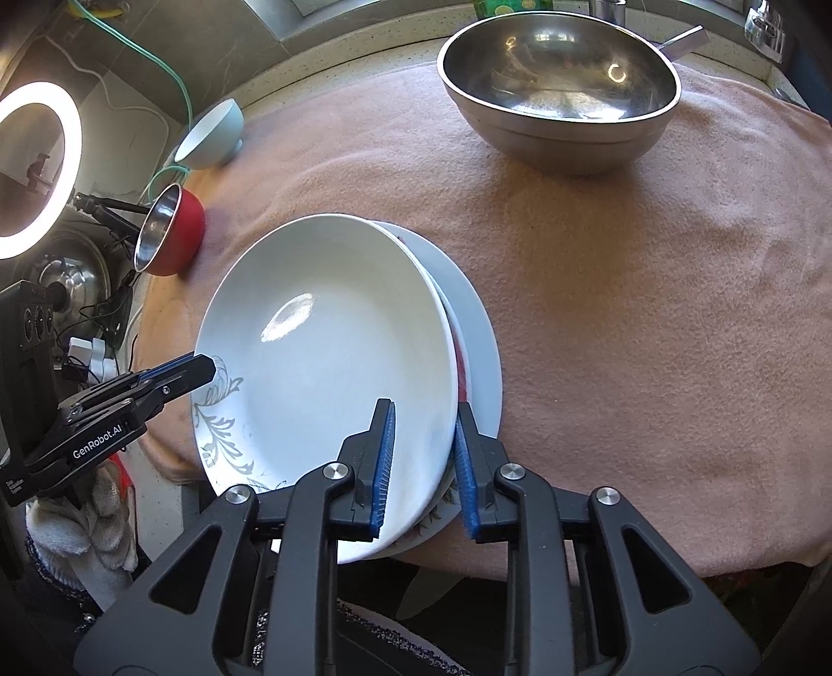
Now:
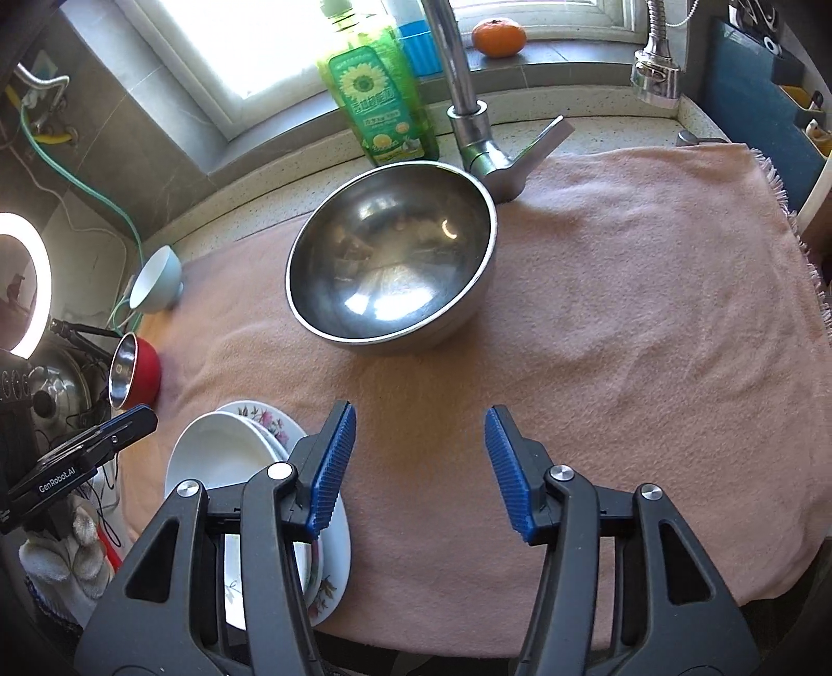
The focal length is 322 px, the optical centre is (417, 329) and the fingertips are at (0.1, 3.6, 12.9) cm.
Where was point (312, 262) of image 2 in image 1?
[470, 64]
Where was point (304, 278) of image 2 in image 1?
[461, 75]
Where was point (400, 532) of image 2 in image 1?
[553, 400]
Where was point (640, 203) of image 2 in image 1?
[753, 127]
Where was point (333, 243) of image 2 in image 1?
[496, 53]
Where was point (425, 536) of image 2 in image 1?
[586, 404]
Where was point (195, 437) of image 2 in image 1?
[250, 265]
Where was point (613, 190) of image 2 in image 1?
[730, 108]
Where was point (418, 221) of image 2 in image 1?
[584, 66]
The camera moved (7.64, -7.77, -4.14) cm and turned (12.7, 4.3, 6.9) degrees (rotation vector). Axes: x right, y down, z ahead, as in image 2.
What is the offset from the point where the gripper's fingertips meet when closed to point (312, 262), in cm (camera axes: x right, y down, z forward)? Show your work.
Same point in image 1: (470, 64)
Lens distortion: too large to triangulate
Estimated depth ≈ 22.6 cm
Right of the camera ≈ -7.8 cm
Down from the camera ≈ -4.9 cm
Offset = (right, down, depth) - fingertips = (-7.8, -4.9, 22.6) - (0.1, 3.6, 12.9) = (-7.9, -8.5, 9.7) cm
Between the fingers? no
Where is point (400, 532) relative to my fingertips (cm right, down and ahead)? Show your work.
Same point in image 1: (553, 400)
Lens distortion: too large to triangulate
Estimated depth ≈ 18.8 cm
Right of the camera ≈ -1.2 cm
Down from the camera ≈ 13.9 cm
Offset = (right, down, depth) - fingertips = (-1.2, 13.9, 18.8) - (0.1, 3.6, 12.9) = (-1.3, 10.3, 5.9) cm
Between the fingers? no
